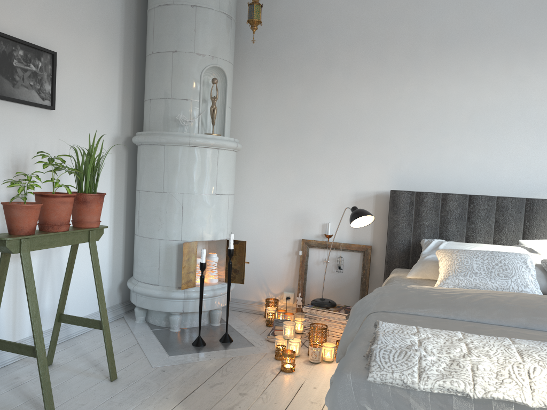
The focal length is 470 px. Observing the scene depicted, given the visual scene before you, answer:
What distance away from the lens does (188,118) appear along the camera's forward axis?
316 centimetres

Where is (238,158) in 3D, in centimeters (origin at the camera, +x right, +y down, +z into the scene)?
(-28, -44, 379)

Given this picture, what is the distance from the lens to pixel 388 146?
3.41 metres

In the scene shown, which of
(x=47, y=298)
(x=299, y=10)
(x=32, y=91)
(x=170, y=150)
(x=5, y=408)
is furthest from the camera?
(x=299, y=10)

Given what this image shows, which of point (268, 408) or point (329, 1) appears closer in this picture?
point (268, 408)

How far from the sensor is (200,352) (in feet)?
9.42

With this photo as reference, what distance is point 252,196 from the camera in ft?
12.4

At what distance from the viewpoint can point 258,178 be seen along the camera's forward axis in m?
3.74

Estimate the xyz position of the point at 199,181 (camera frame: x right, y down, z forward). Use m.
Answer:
(-0.49, -0.21, 3.16)

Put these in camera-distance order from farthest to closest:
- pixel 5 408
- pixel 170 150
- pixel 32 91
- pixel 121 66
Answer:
pixel 121 66
pixel 170 150
pixel 32 91
pixel 5 408

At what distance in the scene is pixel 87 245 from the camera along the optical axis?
3155mm

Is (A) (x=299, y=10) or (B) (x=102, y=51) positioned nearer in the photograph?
(B) (x=102, y=51)

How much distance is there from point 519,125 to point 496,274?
123 centimetres

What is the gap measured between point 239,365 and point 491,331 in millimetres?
1439

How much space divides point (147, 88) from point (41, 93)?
764mm

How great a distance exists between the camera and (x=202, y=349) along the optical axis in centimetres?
292

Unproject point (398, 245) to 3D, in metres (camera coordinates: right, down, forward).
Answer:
(0.86, 0.22, 3.27)

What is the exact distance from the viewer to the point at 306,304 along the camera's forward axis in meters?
3.67

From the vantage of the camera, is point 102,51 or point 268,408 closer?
point 268,408

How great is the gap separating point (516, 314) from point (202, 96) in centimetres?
235

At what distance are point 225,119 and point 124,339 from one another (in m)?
1.62

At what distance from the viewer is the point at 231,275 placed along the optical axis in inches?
121

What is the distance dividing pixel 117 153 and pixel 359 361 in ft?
8.25
